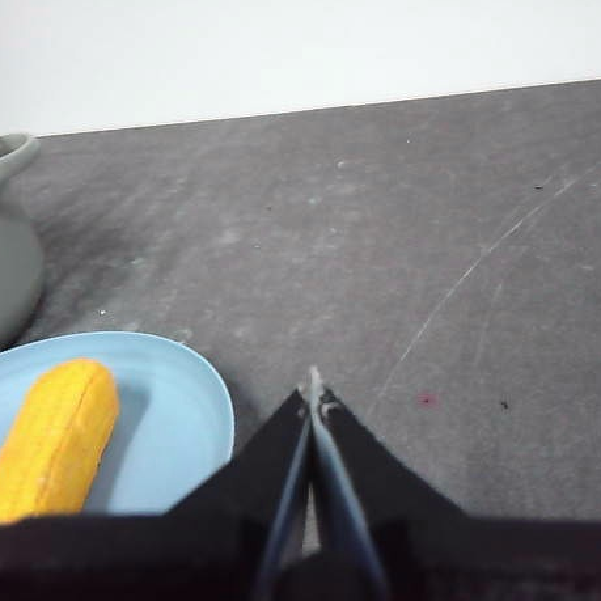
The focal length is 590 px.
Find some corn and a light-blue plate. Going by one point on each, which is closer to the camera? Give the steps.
Corn: pixel (50, 453), depth: about 24.8 cm
Light-blue plate: pixel (169, 443), depth: about 29.1 cm
Comparison: 24.8 < 29.1
Closer to the camera: corn
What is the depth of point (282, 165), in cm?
60.2
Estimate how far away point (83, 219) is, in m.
0.555
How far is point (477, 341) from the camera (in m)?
0.330
